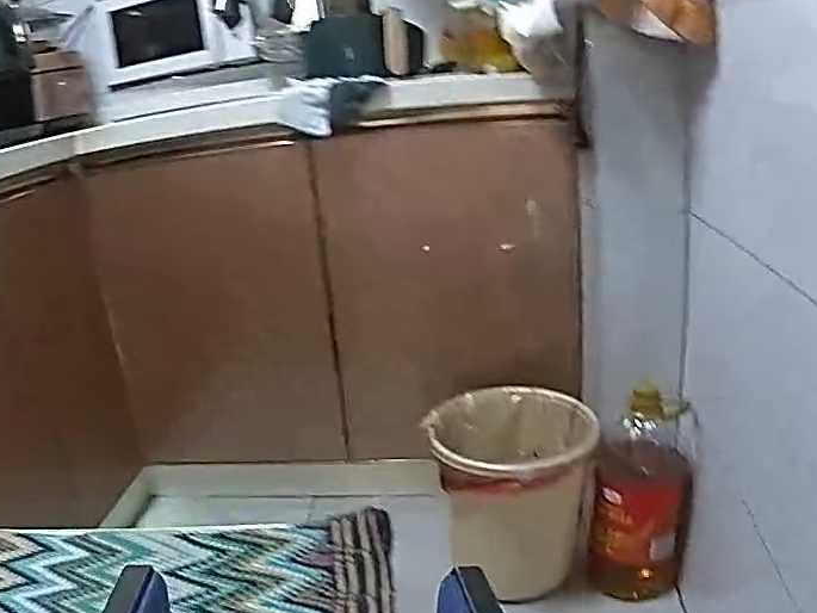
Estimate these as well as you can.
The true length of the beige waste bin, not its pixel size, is 0.367 m.
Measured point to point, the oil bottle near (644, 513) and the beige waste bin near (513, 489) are 0.222 m apart.
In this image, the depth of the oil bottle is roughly 1.031 m.
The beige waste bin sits 1.030 m from the camera.
